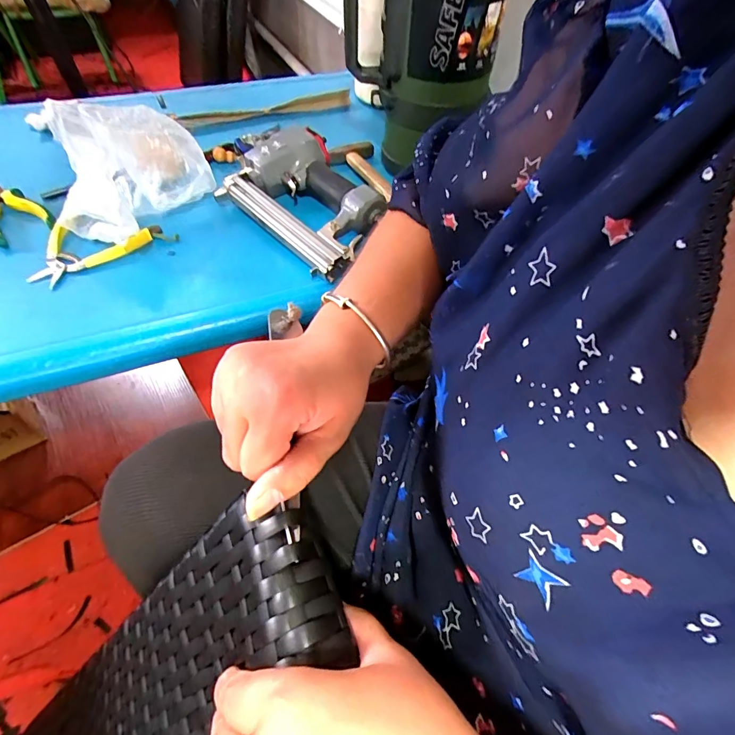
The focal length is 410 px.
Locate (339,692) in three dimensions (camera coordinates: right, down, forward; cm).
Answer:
(-1.1, 12.6, 15.9)

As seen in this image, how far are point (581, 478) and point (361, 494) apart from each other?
18.6 cm

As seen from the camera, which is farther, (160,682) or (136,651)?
(136,651)

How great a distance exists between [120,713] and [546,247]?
43.9 cm

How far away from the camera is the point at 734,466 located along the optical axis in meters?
0.152

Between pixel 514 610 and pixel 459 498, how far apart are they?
53 millimetres

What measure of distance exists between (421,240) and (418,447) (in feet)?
0.537

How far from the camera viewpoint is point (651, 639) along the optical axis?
5.16 inches

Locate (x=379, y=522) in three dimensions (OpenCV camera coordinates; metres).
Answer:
(0.009, 0.115, 0.304)

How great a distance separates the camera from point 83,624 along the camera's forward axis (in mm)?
686

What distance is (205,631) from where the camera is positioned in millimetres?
246

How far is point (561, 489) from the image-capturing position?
168 mm

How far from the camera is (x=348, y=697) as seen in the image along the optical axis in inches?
6.18

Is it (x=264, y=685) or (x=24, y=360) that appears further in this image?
(x=24, y=360)

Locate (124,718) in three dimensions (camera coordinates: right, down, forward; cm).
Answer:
(-18.4, 26.5, 31.0)

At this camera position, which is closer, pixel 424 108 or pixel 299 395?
pixel 299 395

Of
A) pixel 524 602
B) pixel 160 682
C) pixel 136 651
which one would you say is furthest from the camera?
pixel 136 651

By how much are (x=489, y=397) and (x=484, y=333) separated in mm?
36

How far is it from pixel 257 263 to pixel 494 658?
0.448 metres

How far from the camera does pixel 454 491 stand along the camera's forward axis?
0.215 meters

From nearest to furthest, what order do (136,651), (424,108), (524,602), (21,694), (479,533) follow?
(524,602) < (479,533) < (136,651) < (424,108) < (21,694)

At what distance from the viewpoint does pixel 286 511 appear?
8.58 inches

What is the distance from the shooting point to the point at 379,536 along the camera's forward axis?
0.983ft
